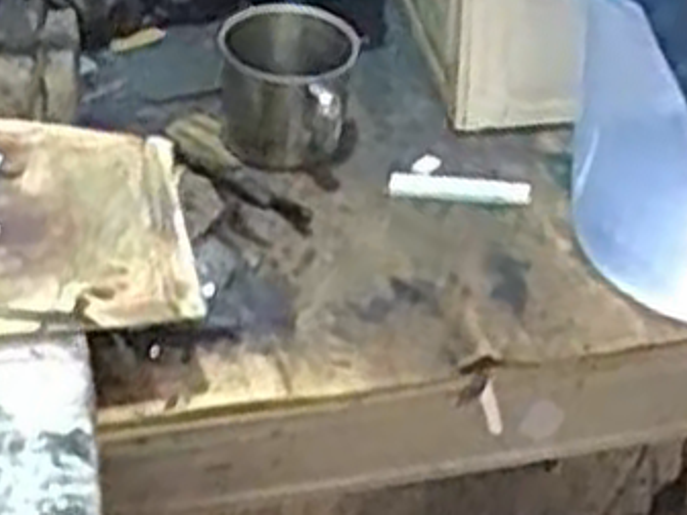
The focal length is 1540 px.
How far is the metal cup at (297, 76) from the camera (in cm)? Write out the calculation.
Endpoints: (289, 2), (289, 171)
Actual size ≈ 10.2 cm
Size in pixels = 171 - 2 = 169 px
Depth = focal length * actual size / size in pixels = 1540 * 10.2 / 169 = 92.9 cm
